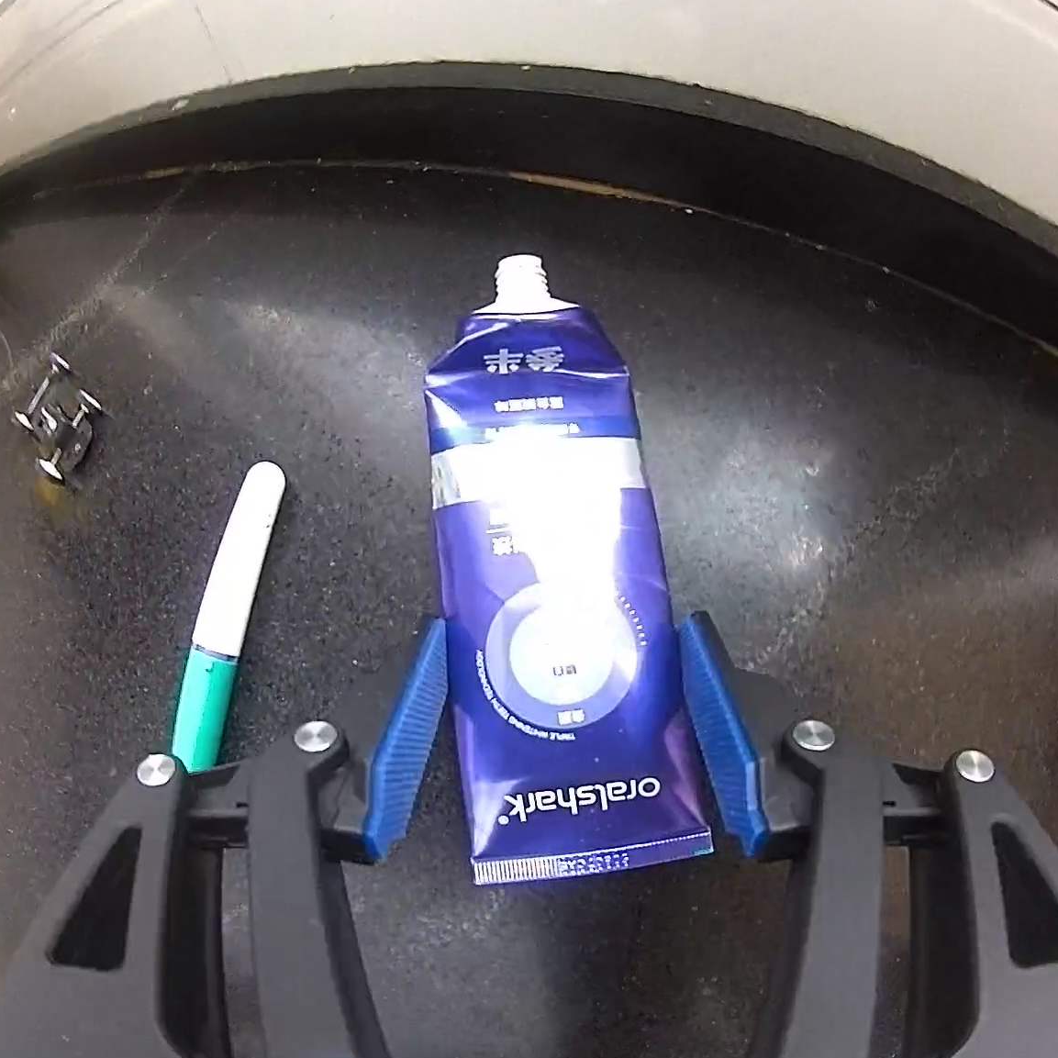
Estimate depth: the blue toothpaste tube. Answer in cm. 11.0 centimeters.
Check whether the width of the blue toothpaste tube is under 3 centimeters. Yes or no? No.
